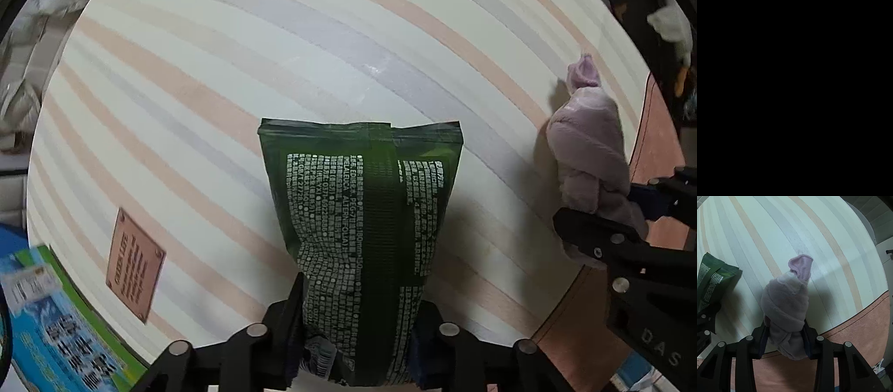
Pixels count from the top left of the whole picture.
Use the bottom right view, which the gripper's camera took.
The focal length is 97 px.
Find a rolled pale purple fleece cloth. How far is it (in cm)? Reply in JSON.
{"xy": [785, 301], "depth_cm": 8.4}
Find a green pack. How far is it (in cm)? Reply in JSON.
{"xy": [712, 281], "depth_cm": 9.8}
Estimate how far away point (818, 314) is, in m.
0.107
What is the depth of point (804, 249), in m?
0.095
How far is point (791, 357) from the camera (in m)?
0.085
